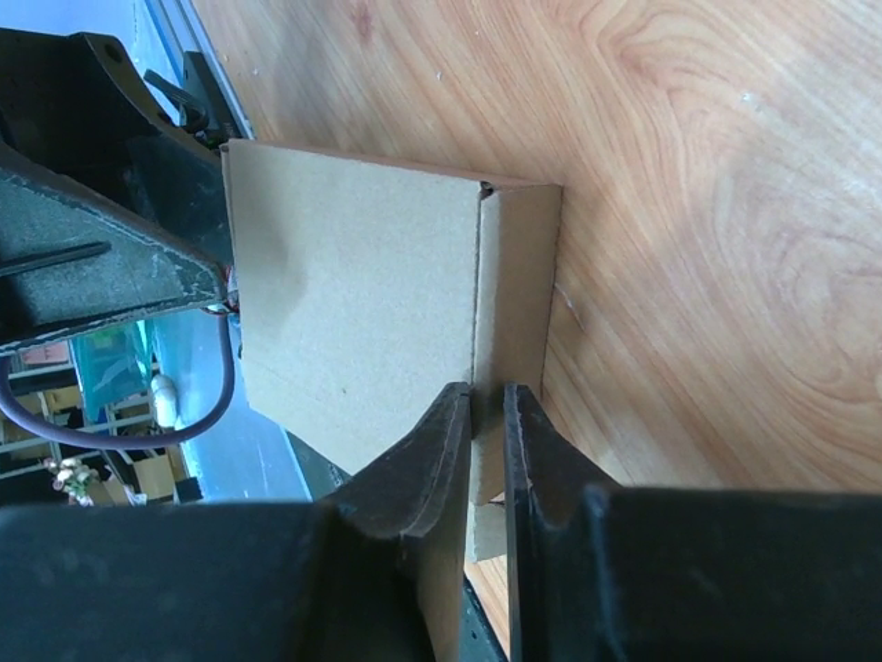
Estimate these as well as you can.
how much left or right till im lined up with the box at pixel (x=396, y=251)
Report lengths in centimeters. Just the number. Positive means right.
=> -1.7
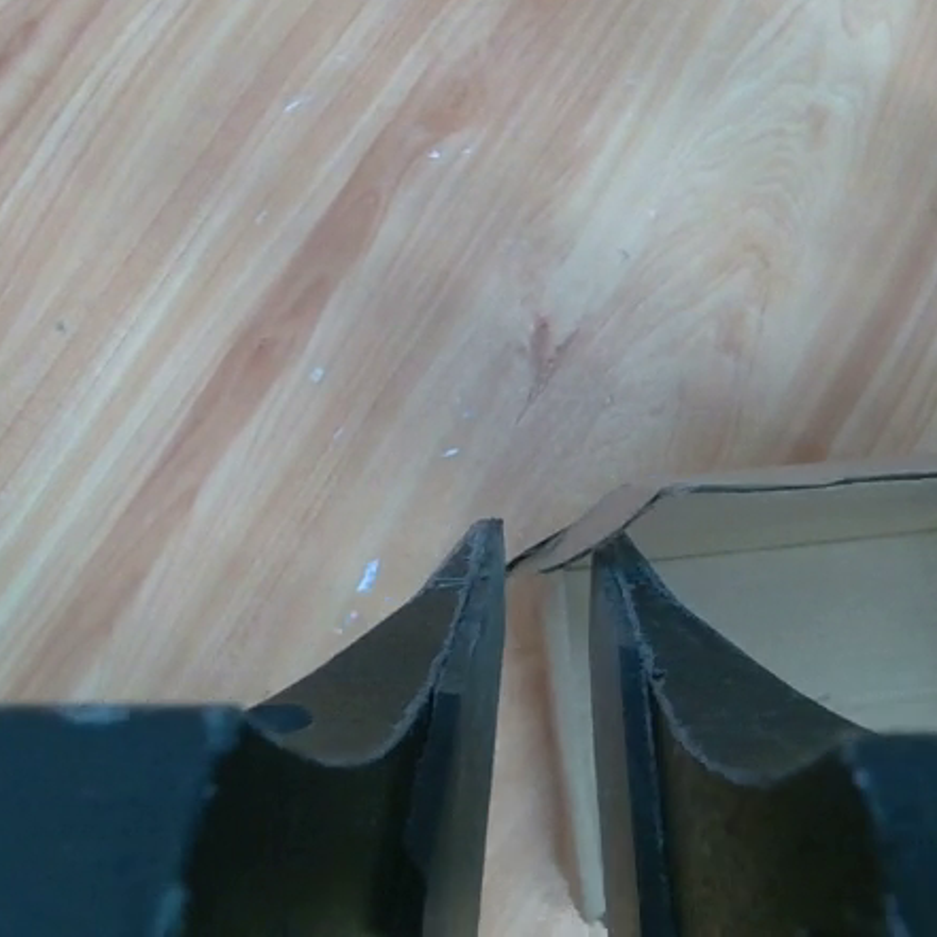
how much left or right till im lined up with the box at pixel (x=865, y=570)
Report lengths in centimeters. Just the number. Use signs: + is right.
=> +8.6
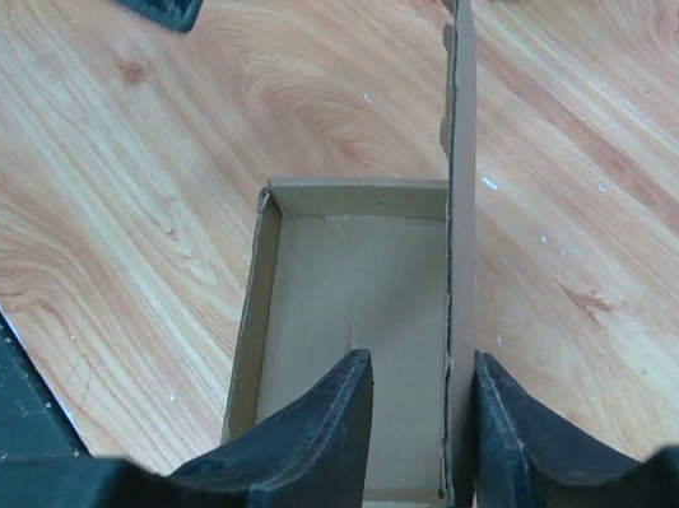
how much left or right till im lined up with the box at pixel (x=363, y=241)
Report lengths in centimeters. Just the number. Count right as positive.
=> -2.1
